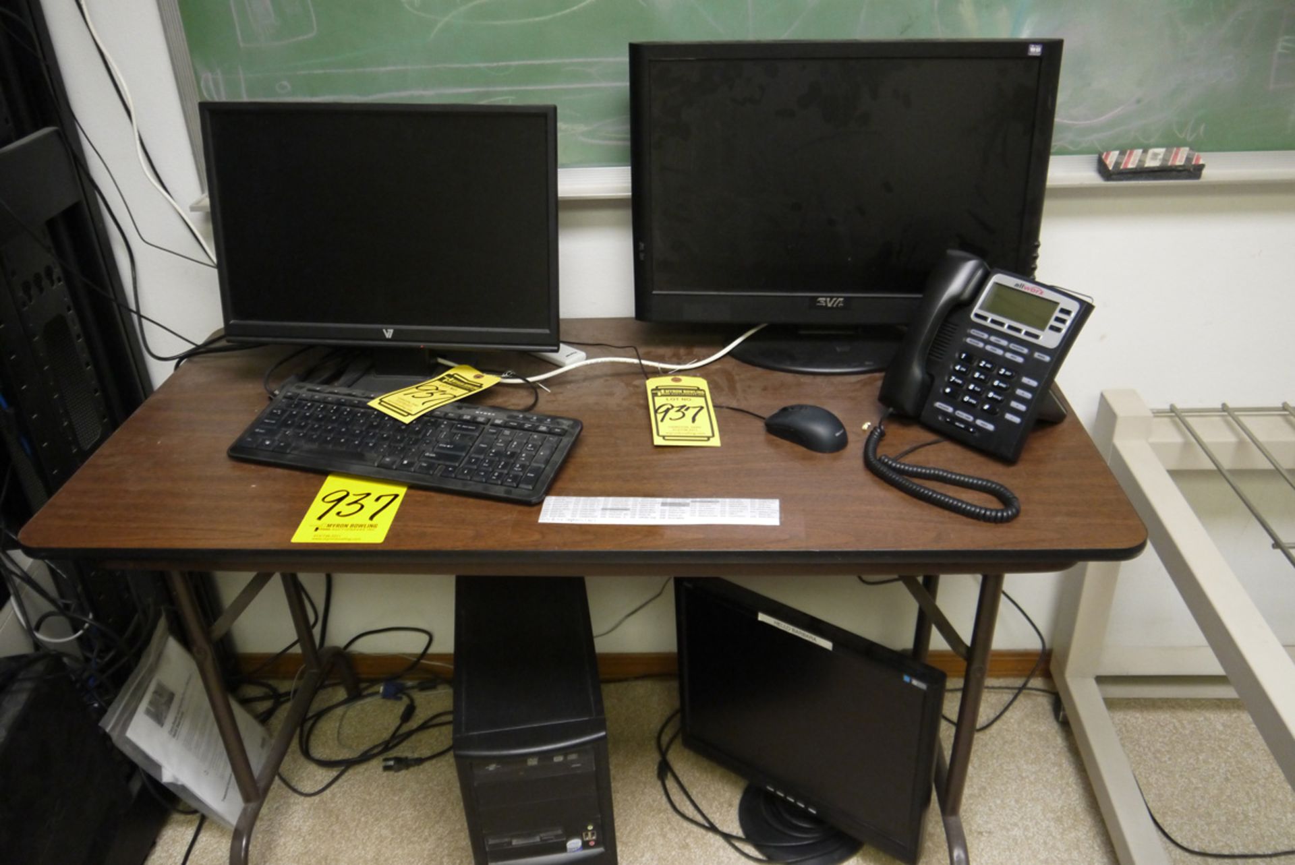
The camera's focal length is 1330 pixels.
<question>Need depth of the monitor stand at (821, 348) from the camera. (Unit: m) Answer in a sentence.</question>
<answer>I'd estimate 1.8 metres.</answer>
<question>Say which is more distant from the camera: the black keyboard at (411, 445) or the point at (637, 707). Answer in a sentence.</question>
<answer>The point at (637, 707) sits farther back.</answer>
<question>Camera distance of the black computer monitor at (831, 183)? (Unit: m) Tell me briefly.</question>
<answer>1.7 metres, roughly.</answer>
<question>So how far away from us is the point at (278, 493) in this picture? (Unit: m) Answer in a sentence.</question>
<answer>That's 1.6 metres.</answer>
